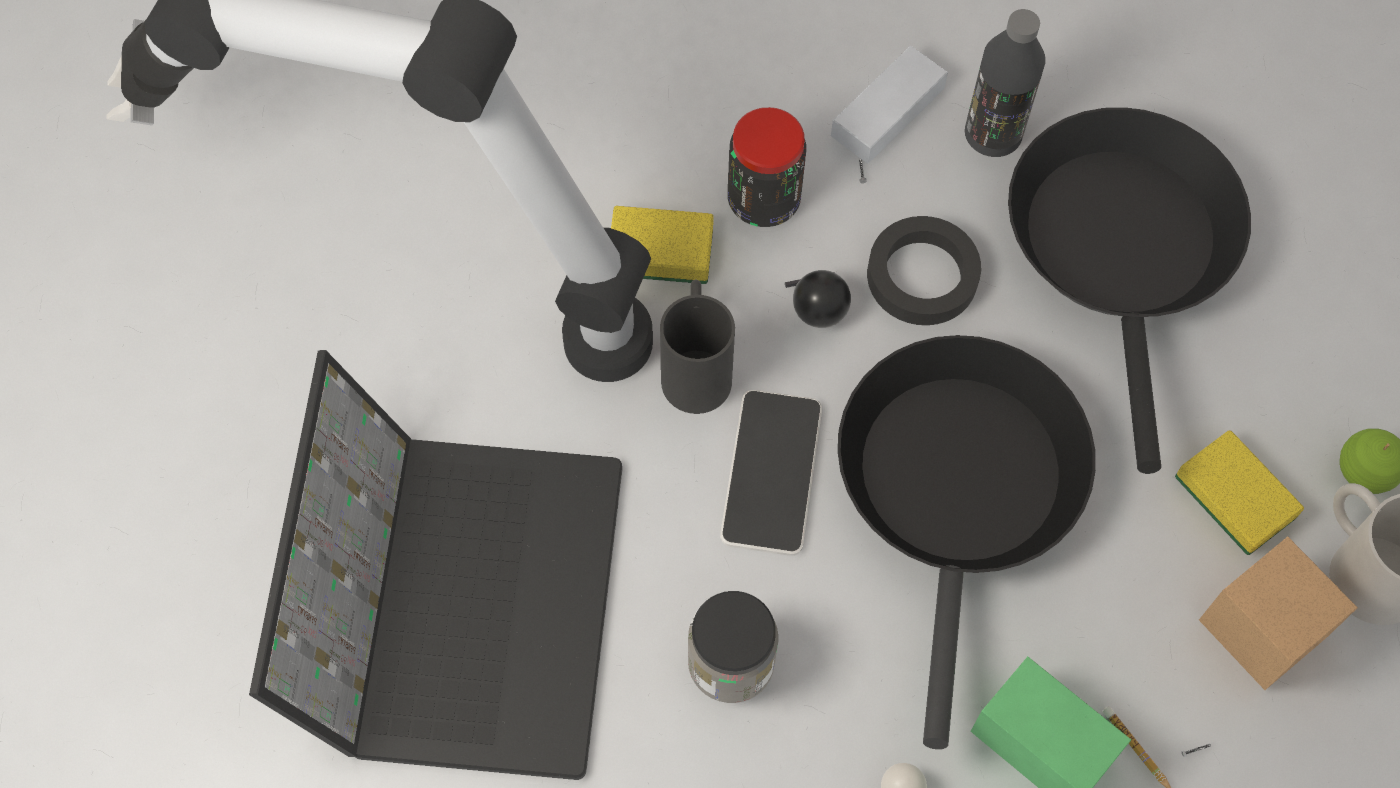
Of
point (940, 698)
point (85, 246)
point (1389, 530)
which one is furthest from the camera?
point (85, 246)

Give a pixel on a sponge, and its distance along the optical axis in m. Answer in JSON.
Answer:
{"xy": [670, 241], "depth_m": 1.833}

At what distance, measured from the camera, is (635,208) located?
1.849 metres

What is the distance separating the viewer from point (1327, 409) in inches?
70.77

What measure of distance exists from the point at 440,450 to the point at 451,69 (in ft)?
1.515

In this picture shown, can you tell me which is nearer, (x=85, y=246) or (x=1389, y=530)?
(x=1389, y=530)

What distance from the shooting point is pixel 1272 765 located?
1650 mm

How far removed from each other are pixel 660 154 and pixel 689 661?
0.552 meters

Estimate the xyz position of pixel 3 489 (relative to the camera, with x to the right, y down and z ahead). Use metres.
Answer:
(-0.655, 0.090, 1.749)

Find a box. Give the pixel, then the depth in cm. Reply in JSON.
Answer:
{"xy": [1276, 612], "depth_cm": 162.1}

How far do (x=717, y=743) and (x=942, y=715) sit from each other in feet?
0.671

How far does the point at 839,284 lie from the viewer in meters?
1.791

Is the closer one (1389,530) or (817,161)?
(1389,530)

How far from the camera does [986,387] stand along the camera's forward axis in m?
1.799

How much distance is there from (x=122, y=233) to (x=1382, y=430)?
1239mm

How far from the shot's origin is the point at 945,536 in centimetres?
173.4

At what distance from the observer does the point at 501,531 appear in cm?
172.2

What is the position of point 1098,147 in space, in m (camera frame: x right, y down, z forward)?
(0.409, -0.253, 1.910)

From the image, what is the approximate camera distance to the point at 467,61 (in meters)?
1.418
